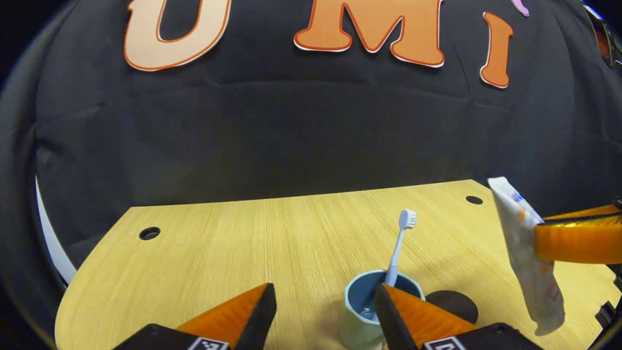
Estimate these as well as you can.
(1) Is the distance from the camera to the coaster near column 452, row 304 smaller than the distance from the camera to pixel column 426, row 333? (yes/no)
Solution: no
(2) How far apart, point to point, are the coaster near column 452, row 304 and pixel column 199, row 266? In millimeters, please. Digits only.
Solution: 417
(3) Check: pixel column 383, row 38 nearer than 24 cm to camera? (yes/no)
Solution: no
